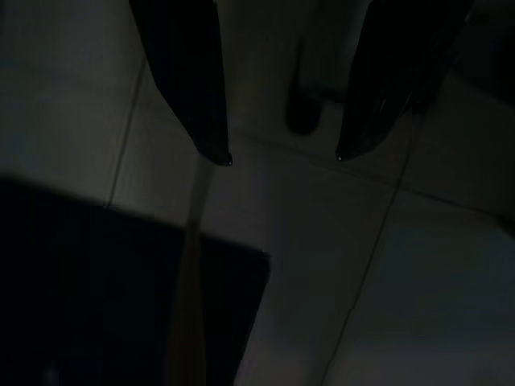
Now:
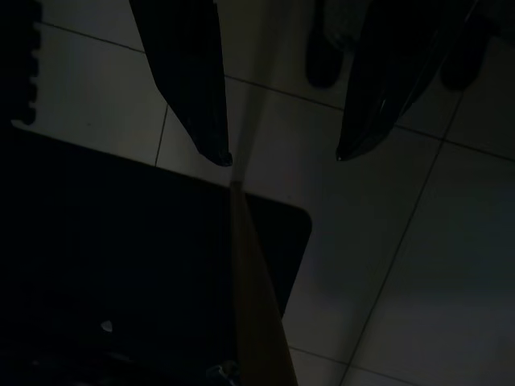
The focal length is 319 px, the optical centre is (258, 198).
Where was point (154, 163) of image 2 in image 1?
[109, 199]
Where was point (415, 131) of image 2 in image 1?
[371, 178]
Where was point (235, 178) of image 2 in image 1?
[192, 218]
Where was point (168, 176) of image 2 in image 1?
[122, 214]
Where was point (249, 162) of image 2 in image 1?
[207, 203]
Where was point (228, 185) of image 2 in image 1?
[183, 226]
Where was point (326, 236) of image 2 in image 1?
[284, 279]
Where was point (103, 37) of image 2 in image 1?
[60, 71]
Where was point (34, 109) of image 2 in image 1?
out of view
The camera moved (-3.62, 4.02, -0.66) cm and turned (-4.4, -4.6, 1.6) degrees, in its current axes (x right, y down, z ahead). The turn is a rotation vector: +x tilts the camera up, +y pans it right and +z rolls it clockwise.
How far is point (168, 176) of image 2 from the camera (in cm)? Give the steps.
Match in image 1: (122, 214)
Lens distortion: small
With the camera's turn undone = (122, 214) rotated by (4.4, 4.6, -1.6) degrees = (152, 193)
Disparity in y = 193 - 176 = 17 px
Pixels from centre = 193 - 198 = -5 px
Depth = (focal length * move down - pixels from centre * move ahead) / disparity = (319 * 4.02 - (-5) * (-0.66)) / 17 = (1282.38 - 3.3) / 17 = 1279.08 / 17 = 75.2 cm
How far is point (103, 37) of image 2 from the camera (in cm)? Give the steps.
Match in image 1: (60, 71)
Lens distortion: small
With the camera's turn undone = (60, 71) rotated by (4.4, 4.6, -1.6) degrees = (84, 54)
Disparity in x = 84 - 103 = -19 px
Pixels from centre = 84 - 258 = -174 px
Depth = (focal length * move right - pixels from centre * move ahead) / disparity = (319 * (-3.62) - (-174) * (-0.66)) / (-19) = (-1154.78 - 114.84) / (-19) = -1269.62 / (-19) = 66.8 cm
